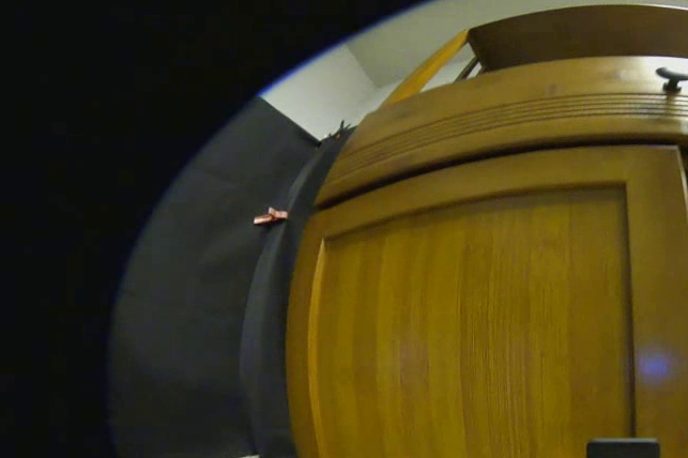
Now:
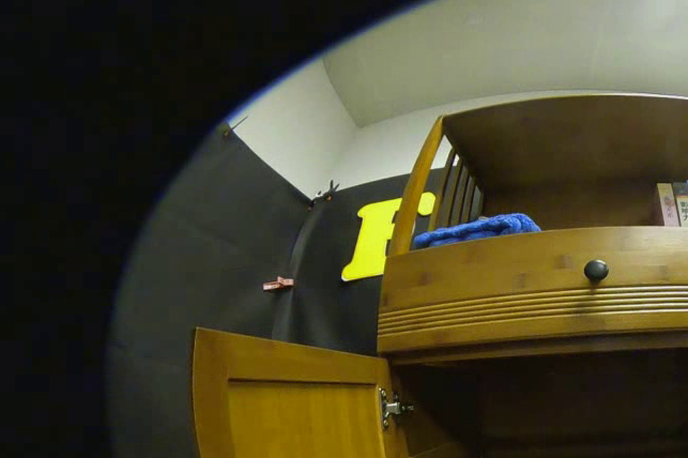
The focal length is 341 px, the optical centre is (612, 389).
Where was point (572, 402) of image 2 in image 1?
hidden
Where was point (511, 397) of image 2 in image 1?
hidden
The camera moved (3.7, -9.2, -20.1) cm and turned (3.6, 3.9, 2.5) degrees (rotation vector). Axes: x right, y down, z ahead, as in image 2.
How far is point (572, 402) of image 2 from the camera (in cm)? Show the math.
In image 1: hidden, so can't triangulate
Depth by eye ~ 73.5 cm
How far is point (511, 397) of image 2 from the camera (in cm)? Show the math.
In image 1: hidden, so can't triangulate
Depth by eye ~ 73.7 cm
